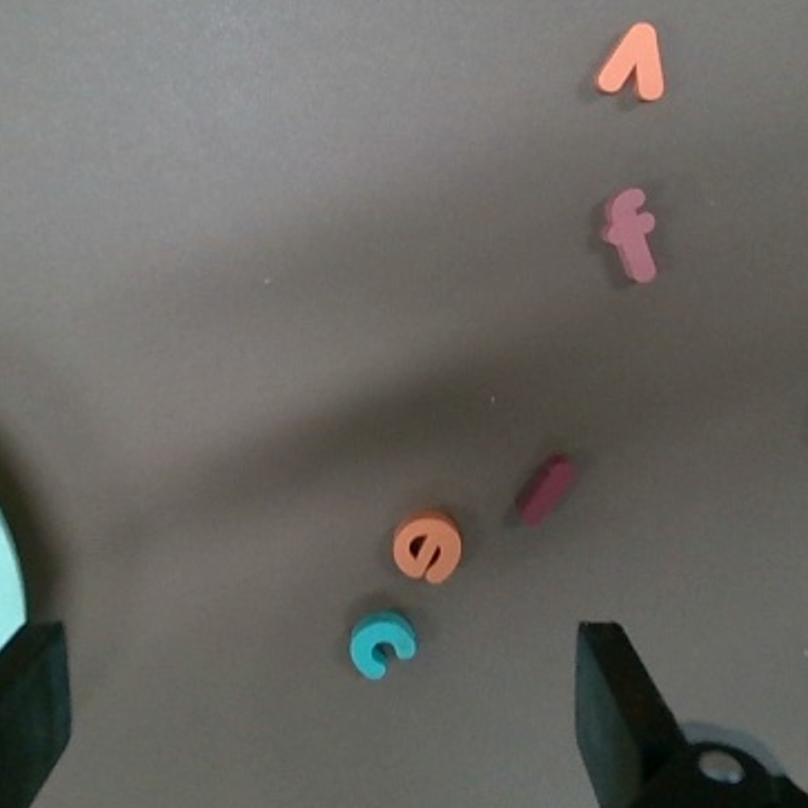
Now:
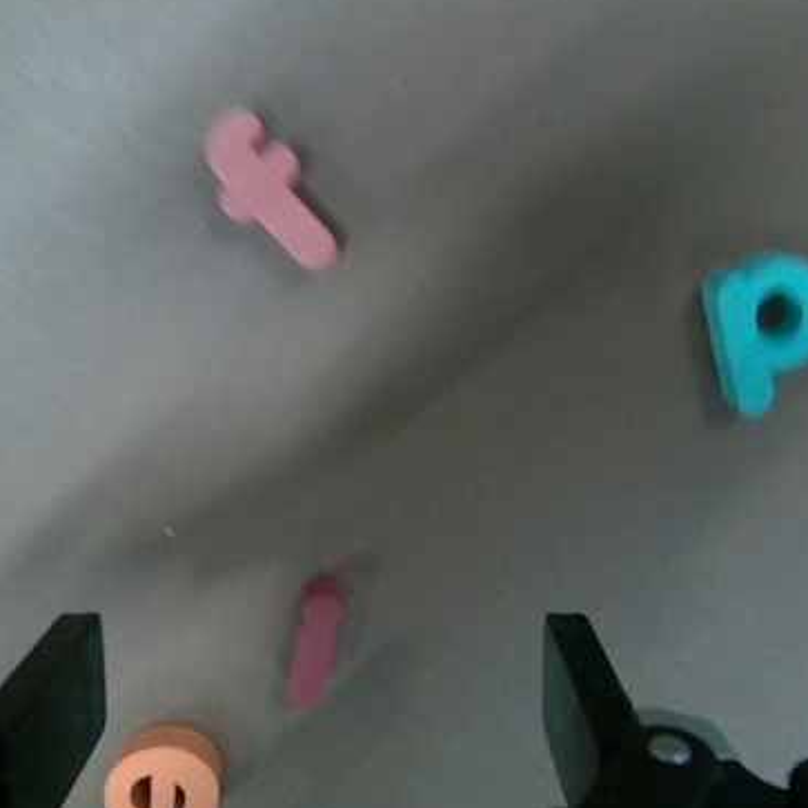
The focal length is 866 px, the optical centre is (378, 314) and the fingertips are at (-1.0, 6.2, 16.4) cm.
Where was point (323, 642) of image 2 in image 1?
[553, 493]
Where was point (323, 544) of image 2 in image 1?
[569, 435]
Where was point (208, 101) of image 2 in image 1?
[618, 178]
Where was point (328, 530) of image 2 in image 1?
[576, 430]
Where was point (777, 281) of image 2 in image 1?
out of view
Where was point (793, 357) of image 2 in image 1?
out of view
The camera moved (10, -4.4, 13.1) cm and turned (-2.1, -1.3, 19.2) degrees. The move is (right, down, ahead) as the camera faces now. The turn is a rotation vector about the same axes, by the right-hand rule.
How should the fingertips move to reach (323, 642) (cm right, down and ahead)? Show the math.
Same point in image 1: (553, 493)
Lens distortion: small
Without the rotation = (553, 493) rotated by (2.1, 1.3, -19.2) degrees = (616, 391)
Disparity in x = 616 - 323 = 293 px
Pixels from centre = 616 - 378 = 238 px
Depth = (focal length · move right - pixels from centre · move ahead) / disparity = (866 · 10 - 238 · 13.1) / 293 = (8660 - 3117.8) / 293 = 5542.2 / 293 = 18.9 cm
Right of the camera = (x - centre x) · depth / focal length = (323 - 378) · 18.9 / 866 = -1.2 cm
Down from the camera = (y - centre y) · depth / focal length = (642 - 314) · 18.9 / 866 = 7.2 cm
Offset = (right, down, depth) - fingertips = (-1.2, 7.2, 18.9) - (-1.0, 6.2, 16.4) = (-0.2, 1.0, 2.5) cm
Between the fingers? no
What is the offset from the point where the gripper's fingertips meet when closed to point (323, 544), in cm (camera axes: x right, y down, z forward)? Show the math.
Same point in image 1: (569, 435)
Lens distortion: small
Without the rotation = (569, 435) rotated by (2.1, 1.3, -19.2) degrees = (613, 331)
Disparity in x = 613 - 323 = 290 px
Pixels from centre = 613 - 378 = 235 px
Depth = (focal length · move right - pixels from centre · move ahead) / disparity = (866 · 10 - 235 · 13.1) / 290 = (8660 - 3078.5) / 290 = 5581.5 / 290 = 19.2 cm
Right of the camera = (x - centre x) · depth / focal length = (323 - 378) · 19.2 / 866 = -1.2 cm
Down from the camera = (y - centre y) · depth / focal length = (544 - 314) · 19.2 / 866 = 5.1 cm
Offset = (right, down, depth) - fingertips = (-1.2, 5.1, 19.2) - (-1.0, 6.2, 16.4) = (-0.2, -1.1, 2.8) cm
Between the fingers? no
